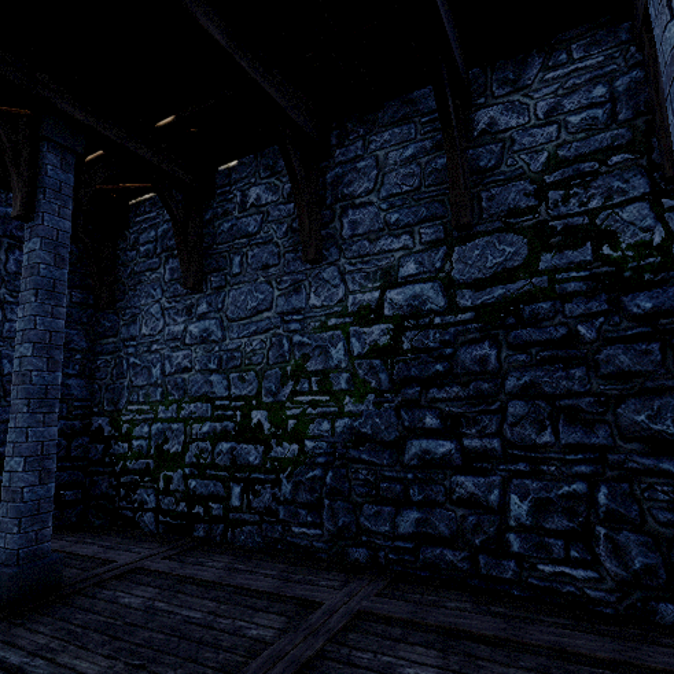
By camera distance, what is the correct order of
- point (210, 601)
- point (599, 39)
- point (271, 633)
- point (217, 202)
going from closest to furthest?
1. point (271, 633)
2. point (210, 601)
3. point (599, 39)
4. point (217, 202)

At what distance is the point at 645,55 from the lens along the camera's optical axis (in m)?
4.42

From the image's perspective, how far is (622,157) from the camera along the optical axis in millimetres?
4636

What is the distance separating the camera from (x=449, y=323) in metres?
5.24

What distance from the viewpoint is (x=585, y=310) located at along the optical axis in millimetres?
4481

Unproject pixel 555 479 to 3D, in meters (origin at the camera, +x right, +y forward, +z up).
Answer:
(2.08, 4.20, -1.36)

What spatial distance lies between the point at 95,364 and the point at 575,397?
777cm

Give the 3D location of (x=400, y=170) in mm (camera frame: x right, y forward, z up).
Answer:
(824, 5826, 2184)

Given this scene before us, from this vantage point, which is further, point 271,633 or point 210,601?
point 210,601

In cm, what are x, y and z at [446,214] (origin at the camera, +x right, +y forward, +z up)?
(134, 544, 150)

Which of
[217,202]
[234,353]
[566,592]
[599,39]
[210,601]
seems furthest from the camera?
[217,202]

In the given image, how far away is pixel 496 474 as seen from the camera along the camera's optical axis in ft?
14.9

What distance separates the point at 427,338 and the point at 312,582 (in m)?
3.04

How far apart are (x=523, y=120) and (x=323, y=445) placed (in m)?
4.64

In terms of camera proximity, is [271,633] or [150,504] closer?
[271,633]

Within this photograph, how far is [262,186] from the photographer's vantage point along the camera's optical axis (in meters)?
6.92

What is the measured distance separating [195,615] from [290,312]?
3803 millimetres

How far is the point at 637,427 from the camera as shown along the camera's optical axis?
12.8 feet

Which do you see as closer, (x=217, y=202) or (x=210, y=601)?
(x=210, y=601)

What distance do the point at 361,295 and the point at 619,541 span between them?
3.73 metres

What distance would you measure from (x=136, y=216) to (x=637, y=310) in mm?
8080

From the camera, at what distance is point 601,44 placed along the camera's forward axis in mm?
4884

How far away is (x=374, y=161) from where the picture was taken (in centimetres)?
603
